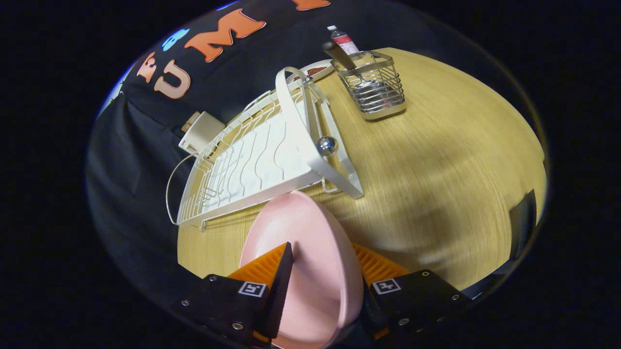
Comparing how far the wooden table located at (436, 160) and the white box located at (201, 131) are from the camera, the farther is the white box.
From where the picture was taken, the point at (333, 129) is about 23.4 centimeters away.
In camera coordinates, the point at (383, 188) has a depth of 15.9 centimeters.
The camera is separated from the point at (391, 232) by 13.4 centimeters.
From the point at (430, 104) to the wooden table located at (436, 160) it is 11.7 centimeters.
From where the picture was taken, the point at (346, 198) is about 17.7 centimeters away.
